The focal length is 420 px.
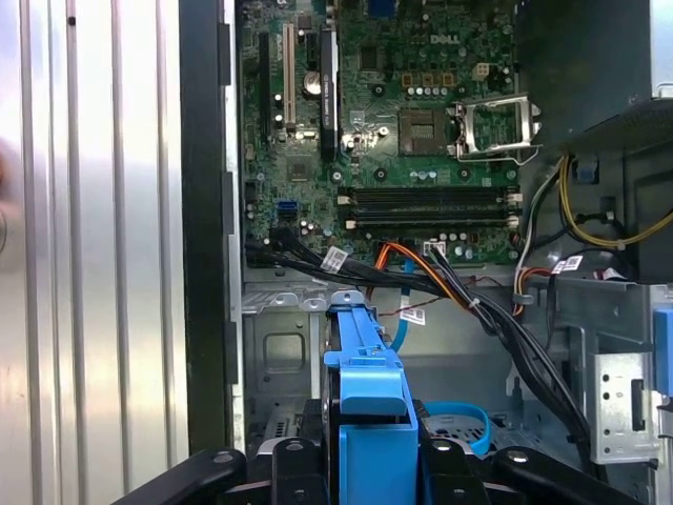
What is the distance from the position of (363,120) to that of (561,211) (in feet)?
0.617

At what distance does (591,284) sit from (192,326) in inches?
9.72

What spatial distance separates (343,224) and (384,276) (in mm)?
78

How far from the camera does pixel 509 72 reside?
0.373m

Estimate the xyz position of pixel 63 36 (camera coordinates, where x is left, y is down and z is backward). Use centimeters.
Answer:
(24.8, -20.3, -37.6)

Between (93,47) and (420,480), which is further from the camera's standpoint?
(93,47)

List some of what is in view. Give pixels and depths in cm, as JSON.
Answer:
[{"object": "bay floor", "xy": [279, 358], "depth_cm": 37.9}]

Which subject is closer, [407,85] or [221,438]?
[221,438]

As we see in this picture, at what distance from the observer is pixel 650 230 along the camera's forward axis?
12.64 inches

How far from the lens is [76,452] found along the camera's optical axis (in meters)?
0.370

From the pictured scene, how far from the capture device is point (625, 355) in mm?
228

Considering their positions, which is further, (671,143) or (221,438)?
(671,143)

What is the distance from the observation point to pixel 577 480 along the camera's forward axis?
0.331 feet

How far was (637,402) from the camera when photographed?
22.9cm

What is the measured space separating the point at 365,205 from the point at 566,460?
255 mm

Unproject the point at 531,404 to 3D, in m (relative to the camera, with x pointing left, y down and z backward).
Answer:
(-0.175, 0.129, -0.367)

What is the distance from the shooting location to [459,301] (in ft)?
1.045

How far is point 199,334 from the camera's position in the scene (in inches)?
8.05
